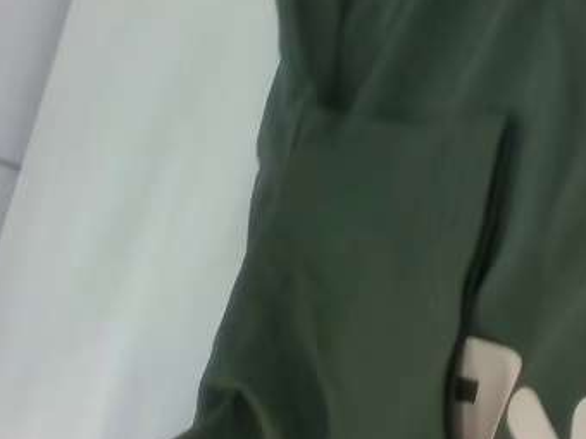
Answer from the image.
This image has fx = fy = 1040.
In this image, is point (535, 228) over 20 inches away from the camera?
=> No.
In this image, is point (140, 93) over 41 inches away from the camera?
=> No.
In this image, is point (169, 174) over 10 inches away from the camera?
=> Yes.
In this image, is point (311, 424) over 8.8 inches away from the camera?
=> Yes.
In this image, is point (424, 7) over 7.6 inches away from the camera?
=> Yes.
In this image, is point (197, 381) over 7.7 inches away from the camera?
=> Yes.
